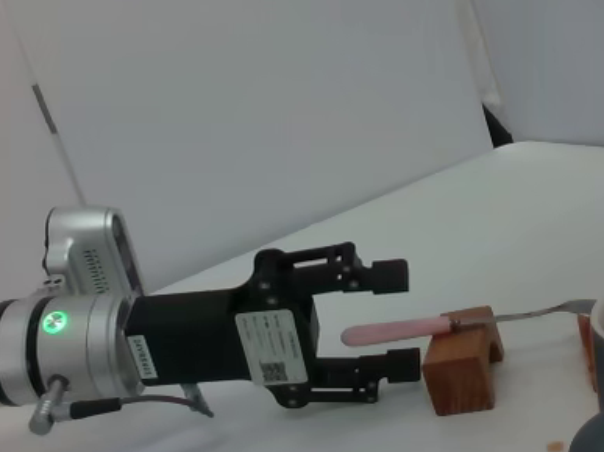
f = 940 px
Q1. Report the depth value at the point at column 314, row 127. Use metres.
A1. 0.895

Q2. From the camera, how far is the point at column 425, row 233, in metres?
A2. 0.769

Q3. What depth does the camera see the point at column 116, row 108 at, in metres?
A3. 0.830

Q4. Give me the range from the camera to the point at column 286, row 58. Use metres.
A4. 0.874

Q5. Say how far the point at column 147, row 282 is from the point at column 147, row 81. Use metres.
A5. 0.183

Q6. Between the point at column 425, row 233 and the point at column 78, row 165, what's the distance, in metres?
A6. 0.307

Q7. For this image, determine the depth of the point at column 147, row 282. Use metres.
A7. 0.867

